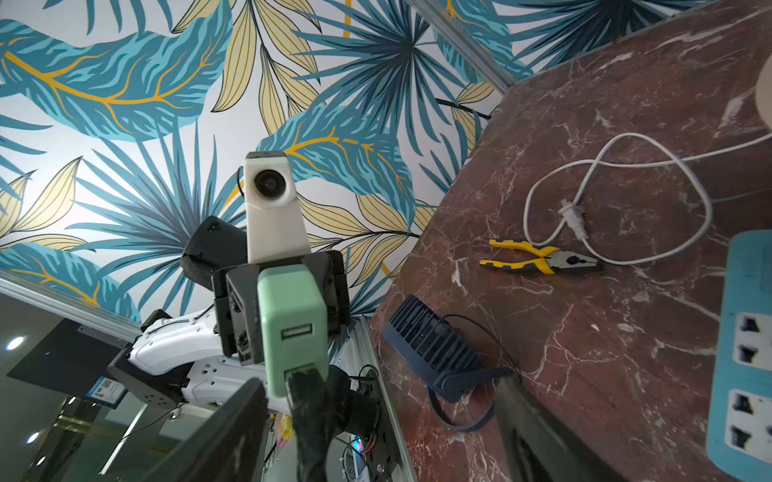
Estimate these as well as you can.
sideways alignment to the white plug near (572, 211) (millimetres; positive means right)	249
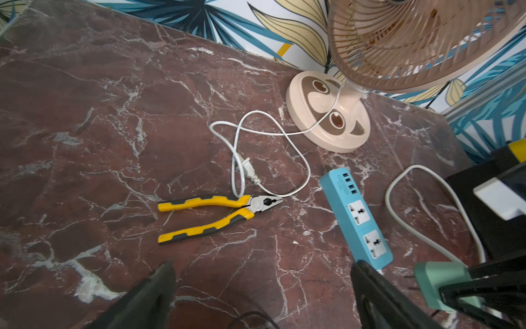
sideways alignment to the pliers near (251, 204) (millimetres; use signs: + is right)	-17
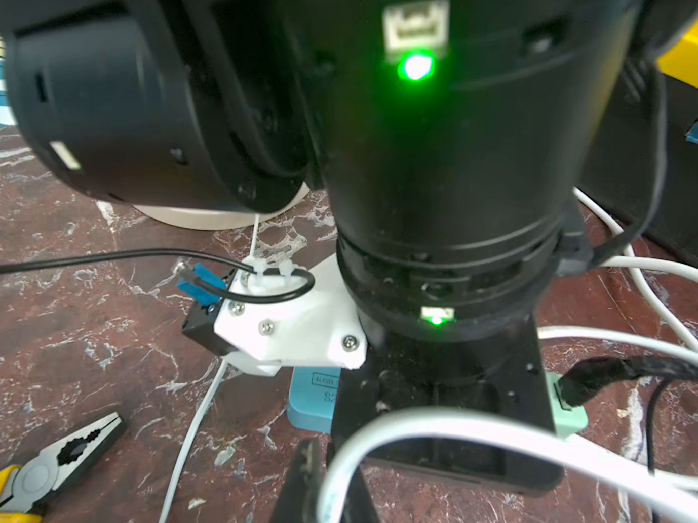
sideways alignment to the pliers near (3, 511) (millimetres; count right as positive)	-161
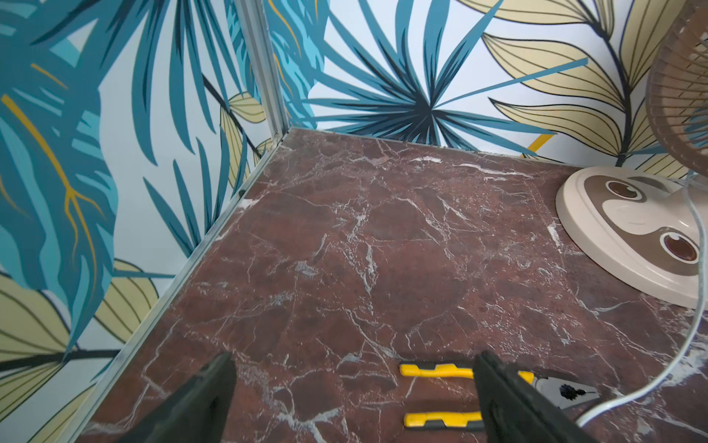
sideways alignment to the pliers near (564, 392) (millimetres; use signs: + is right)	192
